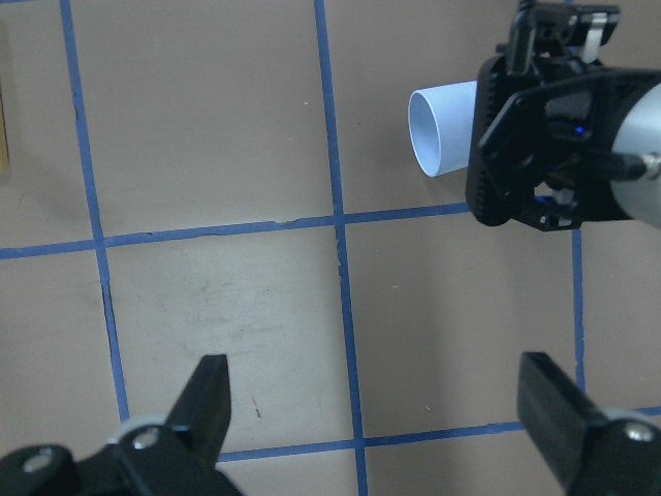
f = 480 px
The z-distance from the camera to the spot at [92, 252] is 18.8 inches.
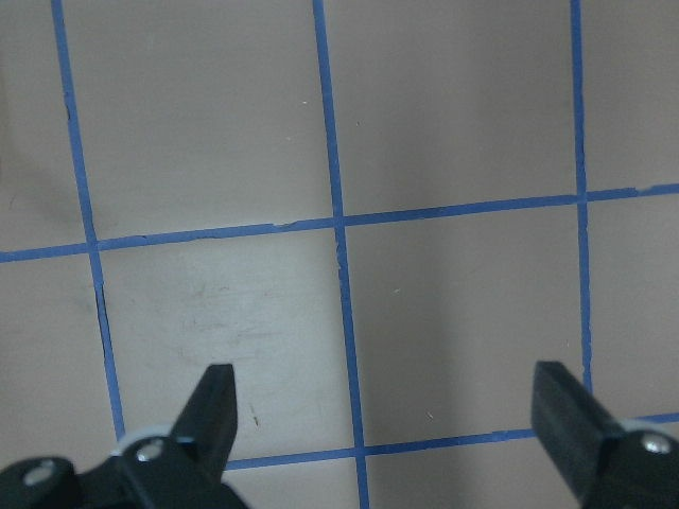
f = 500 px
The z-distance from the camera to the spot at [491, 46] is 18.2 inches.
